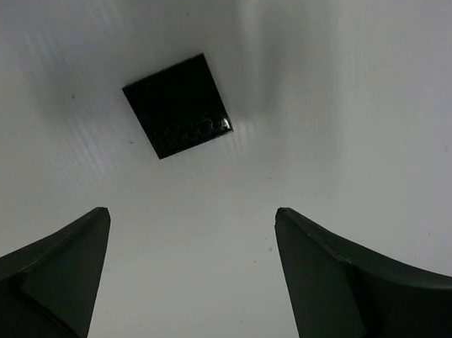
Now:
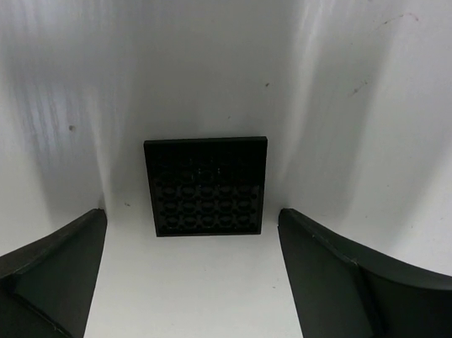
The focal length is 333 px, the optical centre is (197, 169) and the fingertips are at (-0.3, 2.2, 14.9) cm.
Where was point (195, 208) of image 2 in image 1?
[178, 128]
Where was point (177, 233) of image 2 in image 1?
[173, 152]
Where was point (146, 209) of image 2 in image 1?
[144, 141]
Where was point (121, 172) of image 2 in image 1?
[117, 118]
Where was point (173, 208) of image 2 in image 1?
[163, 133]
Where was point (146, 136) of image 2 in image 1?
[122, 85]
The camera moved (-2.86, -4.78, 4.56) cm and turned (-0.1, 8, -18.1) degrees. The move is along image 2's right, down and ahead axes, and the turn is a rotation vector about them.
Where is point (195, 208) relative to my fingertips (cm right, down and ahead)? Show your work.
In image 1: (178, 128)
Lens distortion: small
Without the rotation = (178, 128) rotated by (0.1, -8, 18.1) degrees = (146, 116)
Parallax in y = 116 − 208 = -92 px
Pixels from centre = 116 − 169 = -53 px
Depth = (focal length × move down − pixels from centre × move ahead) / parallax = (333 × (-4.78) − (-53) × 4.56) / (-92) = (-1591.74 − (-241.68)) / (-92) = -1350.06 / (-92) = 14.7 cm
Right of the camera = (x − centre x) × depth / focal length = (195 − 197) × 14.7 / 333 = -0.1 cm
Down from the camera = (y − centre y) × depth / focal length = (208 − 169) × 14.7 / 333 = 1.7 cm
From the fingertips = (right, down, depth) − fingertips = (-0.1, 1.7, 14.7) − (-0.3, 2.2, 14.9) = (0.2, -0.5, -0.2) cm
Would the fingertips close on that exact spot? yes
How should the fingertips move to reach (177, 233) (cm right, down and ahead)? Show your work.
In image 1: (173, 152)
Lens distortion: small
Without the rotation = (173, 152) rotated by (0.1, -8, 18.1) degrees = (133, 137)
Parallax in y = 137 − 233 = -96 px
Pixels from centre = 137 − 169 = -32 px
Depth = (focal length × move down − pixels from centre × move ahead) / parallax = (333 × (-4.78) − (-32) × 4.56) / (-96) = (-1591.74 − (-145.92)) / (-96) = -1445.82 / (-96) = 15.1 cm
Right of the camera = (x − centre x) × depth / focal length = (177 − 197) × 15.1 / 333 = -0.9 cm
Down from the camera = (y − centre y) × depth / focal length = (233 − 169) × 15.1 / 333 = 2.9 cm
From the fingertips = (right, down, depth) − fingertips = (-0.9, 2.9, 15.1) − (-0.3, 2.2, 14.9) = (-0.6, 0.7, 0.2) cm
Would the fingertips close on that exact spot? yes
